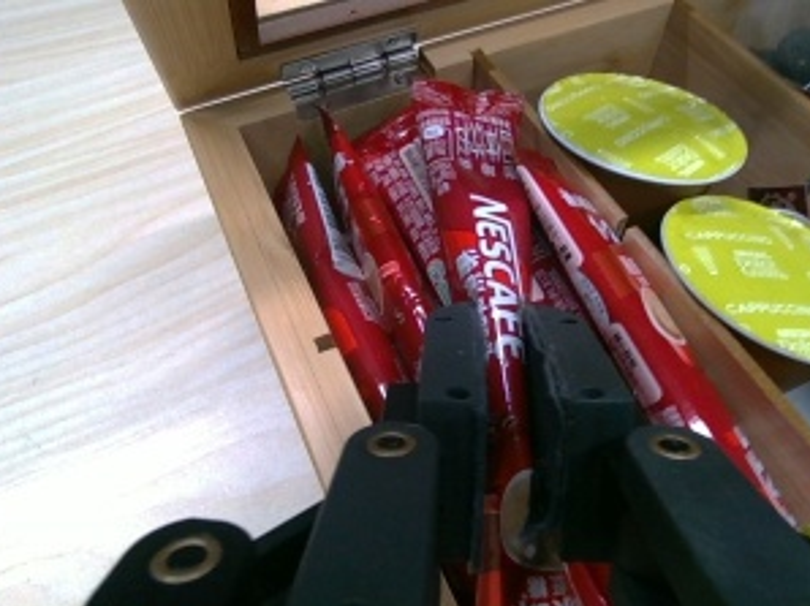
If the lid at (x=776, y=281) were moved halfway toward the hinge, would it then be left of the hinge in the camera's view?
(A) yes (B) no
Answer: (B) no
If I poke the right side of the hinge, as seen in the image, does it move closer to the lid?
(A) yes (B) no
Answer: (B) no
